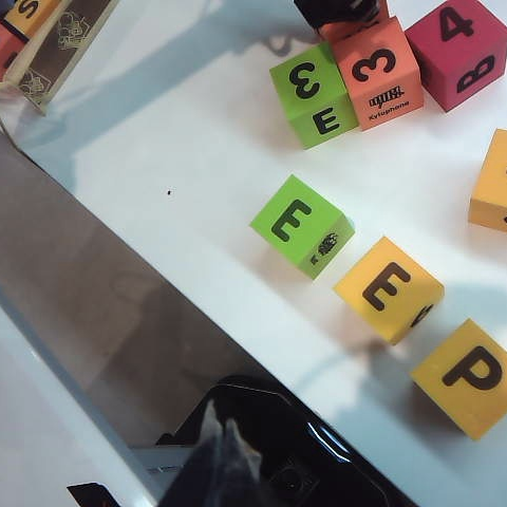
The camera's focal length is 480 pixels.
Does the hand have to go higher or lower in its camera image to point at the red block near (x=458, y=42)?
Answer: up
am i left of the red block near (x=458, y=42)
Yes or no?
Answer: yes
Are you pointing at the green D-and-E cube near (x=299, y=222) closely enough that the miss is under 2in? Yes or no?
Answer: no
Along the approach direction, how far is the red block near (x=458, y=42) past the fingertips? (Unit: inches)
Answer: 11.8in
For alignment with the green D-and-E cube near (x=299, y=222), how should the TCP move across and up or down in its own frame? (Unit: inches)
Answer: right by 1.1in, then down by 3.1in
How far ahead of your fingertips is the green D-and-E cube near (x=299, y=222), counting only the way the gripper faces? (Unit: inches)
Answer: 9.5in
